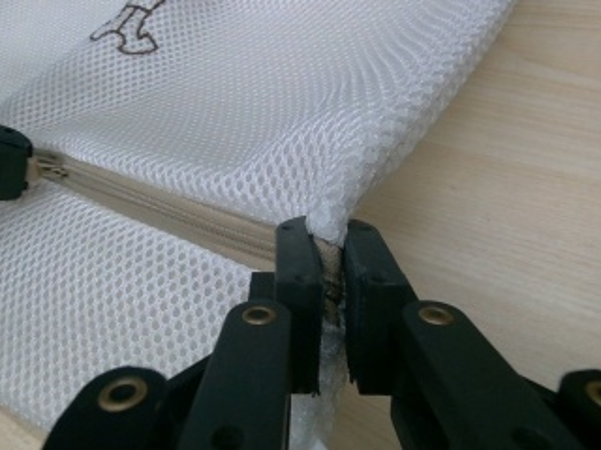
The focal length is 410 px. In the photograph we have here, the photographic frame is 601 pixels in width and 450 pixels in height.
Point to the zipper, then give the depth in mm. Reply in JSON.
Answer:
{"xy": [171, 207], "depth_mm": 155}

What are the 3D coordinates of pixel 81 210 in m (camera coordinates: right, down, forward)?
(-0.091, -0.006, 0.165)

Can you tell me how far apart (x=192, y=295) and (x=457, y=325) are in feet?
0.261

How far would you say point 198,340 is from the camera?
0.113 m

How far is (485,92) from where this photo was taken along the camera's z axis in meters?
0.175

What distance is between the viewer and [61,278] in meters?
0.150

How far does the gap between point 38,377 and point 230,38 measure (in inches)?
7.04

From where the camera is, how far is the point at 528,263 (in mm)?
142

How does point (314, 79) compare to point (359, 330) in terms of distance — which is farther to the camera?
point (314, 79)

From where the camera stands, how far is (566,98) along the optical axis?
166 mm

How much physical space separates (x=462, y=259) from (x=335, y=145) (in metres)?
0.064

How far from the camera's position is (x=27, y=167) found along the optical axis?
0.545 feet

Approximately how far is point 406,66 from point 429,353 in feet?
0.417

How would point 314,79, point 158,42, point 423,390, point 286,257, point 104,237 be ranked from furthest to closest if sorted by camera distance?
point 158,42, point 314,79, point 104,237, point 286,257, point 423,390

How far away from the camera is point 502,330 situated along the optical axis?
0.134 meters

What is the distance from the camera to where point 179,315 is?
120 mm

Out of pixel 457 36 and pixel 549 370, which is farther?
pixel 457 36

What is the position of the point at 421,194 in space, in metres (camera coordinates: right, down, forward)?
(0.047, -0.012, 0.161)
